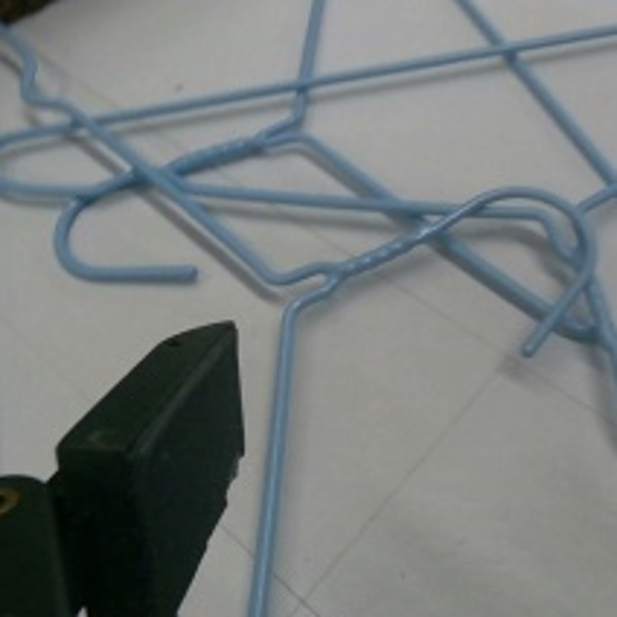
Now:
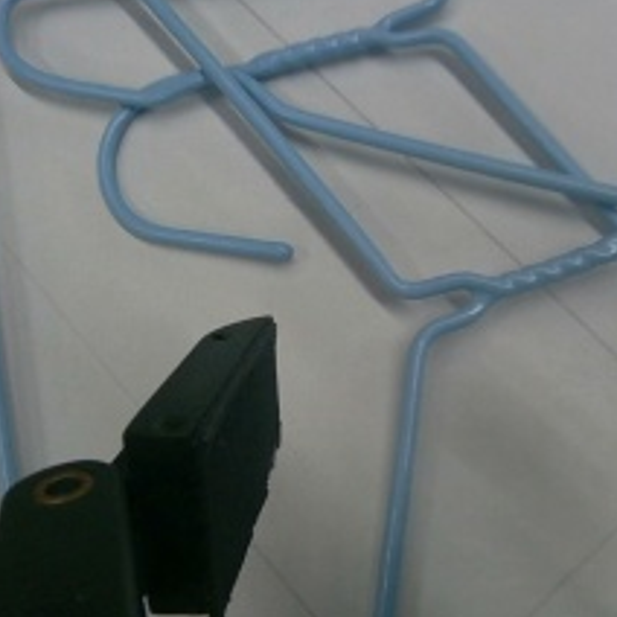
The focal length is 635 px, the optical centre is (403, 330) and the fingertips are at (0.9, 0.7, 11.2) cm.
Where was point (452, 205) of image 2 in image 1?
[312, 235]
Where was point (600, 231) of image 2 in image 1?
[415, 233]
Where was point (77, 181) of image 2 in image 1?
[38, 252]
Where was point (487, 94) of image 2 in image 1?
[332, 166]
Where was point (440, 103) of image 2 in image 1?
[301, 177]
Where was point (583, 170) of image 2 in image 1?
[397, 198]
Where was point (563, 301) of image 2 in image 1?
[397, 283]
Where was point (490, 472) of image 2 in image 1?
[350, 400]
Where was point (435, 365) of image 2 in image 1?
[304, 333]
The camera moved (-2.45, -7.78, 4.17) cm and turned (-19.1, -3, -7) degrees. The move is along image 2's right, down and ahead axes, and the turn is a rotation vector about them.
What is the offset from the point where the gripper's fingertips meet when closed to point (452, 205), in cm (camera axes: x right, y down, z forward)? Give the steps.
Same point in image 1: (312, 235)
Lens distortion: small
Corrected for the turn = (312, 235) rotated by (19.1, 3, 7) degrees = (365, -10)
Shift in y = -10 − 205 = -215 px
Pixels from centre = -10 − 330 = -340 px
Depth = (focal length × move down − pixels from centre × move ahead) / shift = (635 × (-7.78) − (-340) × 4.17) / (-215) = (-4940.3 − (-1417.8)) / (-215) = -3522.5 / (-215) = 16.4 cm
Right of the camera = (x − centre x) × depth / focal length = (452 − 403) × 16.4 / 635 = 1.3 cm
Down from the camera = (y − centre y) × depth / focal length = (205 − 330) × 16.4 / 635 = -3.2 cm
From the fingertips = (right, down, depth) − fingertips = (1.3, -3.2, 16.4) − (0.9, 0.7, 11.2) = (0.4, -3.9, 5.2) cm
If I closed now, would that point be between the fingertips? no
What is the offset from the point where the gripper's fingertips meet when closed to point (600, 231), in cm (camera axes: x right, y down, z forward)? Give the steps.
Same point in image 1: (415, 233)
Lens distortion: small
Corrected for the turn = (415, 233) rotated by (19.1, 3, 7) degrees = (479, 0)
Shift in y = 0 − 231 = -231 px
Pixels from centre = 0 − 330 = -330 px
Depth = (focal length × move down − pixels from centre × move ahead) / shift = (635 × (-7.78) − (-330) × 4.17) / (-231) = (-4940.3 − (-1376.1)) / (-231) = -3564.2 / (-231) = 15.4 cm
Right of the camera = (x − centre x) × depth / focal length = (600 − 403) × 15.4 / 635 = 4.8 cm
Down from the camera = (y − centre y) × depth / focal length = (231 − 330) × 15.4 / 635 = -2.4 cm
From the fingertips = (right, down, depth) − fingertips = (4.8, -2.4, 15.4) − (0.9, 0.7, 11.2) = (3.9, -3.1, 4.2) cm
If I closed now, would that point be between the fingertips? no
